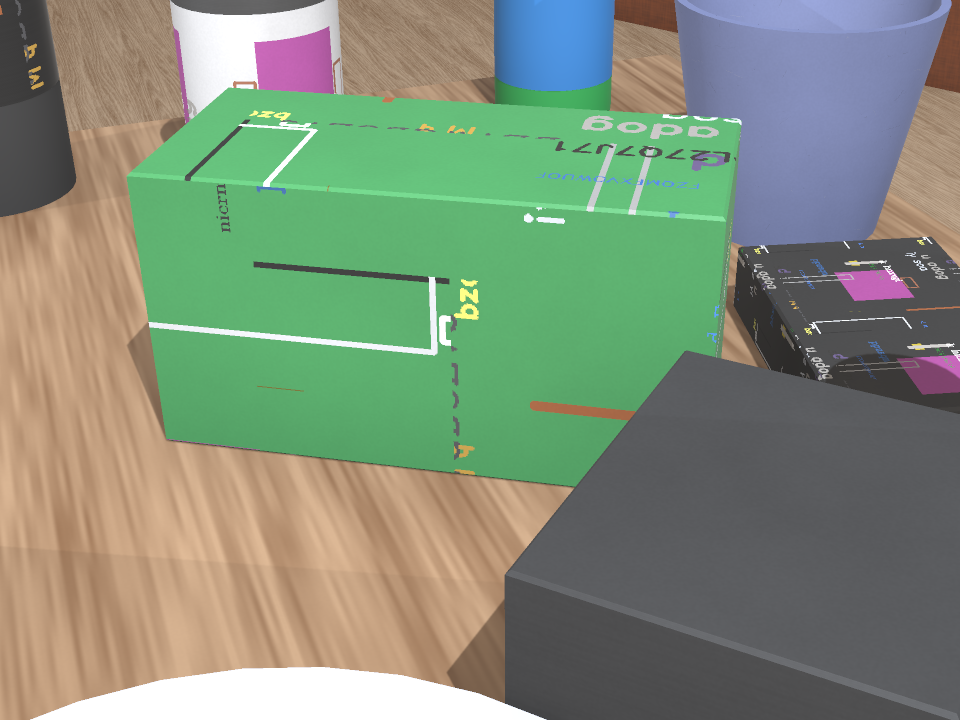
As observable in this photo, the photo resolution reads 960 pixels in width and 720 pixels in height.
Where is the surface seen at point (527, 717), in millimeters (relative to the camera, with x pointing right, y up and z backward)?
(8, -63, -239)

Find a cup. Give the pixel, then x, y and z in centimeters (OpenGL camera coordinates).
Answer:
(810,104), at (10.2, 7.9, -42.0)

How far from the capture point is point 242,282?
0.33m

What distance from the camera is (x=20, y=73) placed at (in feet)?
1.55

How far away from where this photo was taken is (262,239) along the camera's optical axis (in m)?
0.32

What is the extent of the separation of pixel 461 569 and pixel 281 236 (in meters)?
0.09

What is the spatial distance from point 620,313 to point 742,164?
5.90 inches

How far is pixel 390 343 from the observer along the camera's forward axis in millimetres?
330

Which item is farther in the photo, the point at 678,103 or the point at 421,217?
the point at 678,103

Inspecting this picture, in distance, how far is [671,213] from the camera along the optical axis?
299 mm

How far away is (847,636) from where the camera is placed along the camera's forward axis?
21.6 cm

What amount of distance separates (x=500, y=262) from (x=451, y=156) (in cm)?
3.3

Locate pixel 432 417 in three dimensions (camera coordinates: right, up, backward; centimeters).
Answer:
(-1.2, -1.4, -33.8)

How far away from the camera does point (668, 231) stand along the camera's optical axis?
0.985 ft

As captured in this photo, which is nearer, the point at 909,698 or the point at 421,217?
the point at 909,698

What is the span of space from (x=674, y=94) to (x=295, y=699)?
0.41 m

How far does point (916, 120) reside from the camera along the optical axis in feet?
9.23

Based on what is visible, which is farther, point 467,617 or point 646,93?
point 646,93
